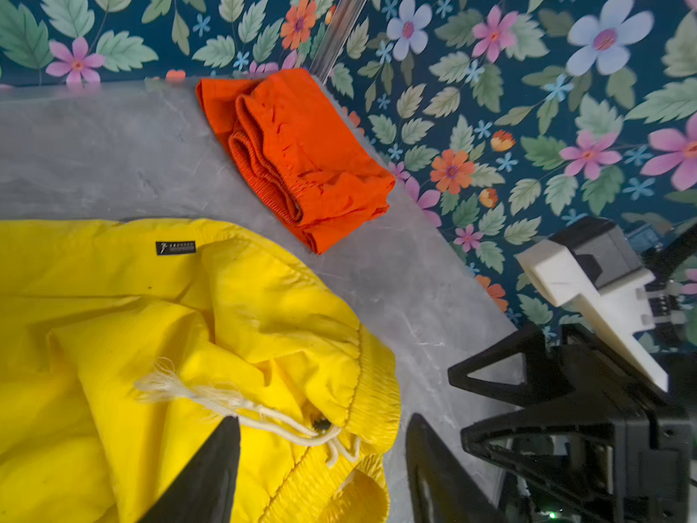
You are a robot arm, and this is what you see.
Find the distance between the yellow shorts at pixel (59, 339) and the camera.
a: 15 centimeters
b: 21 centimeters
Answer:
b
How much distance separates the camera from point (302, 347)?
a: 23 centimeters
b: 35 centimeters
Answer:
a
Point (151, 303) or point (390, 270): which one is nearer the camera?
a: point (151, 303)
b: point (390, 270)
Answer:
a
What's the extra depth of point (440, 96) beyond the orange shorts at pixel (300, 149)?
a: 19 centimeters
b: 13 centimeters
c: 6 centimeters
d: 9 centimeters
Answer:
b
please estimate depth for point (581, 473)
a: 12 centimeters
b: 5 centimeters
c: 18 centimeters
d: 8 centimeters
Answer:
c
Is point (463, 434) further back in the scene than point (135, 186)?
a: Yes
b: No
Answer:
b
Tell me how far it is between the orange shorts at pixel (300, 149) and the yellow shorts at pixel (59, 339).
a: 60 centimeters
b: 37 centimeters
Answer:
b
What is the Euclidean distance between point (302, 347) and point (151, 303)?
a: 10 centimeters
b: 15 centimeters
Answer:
b
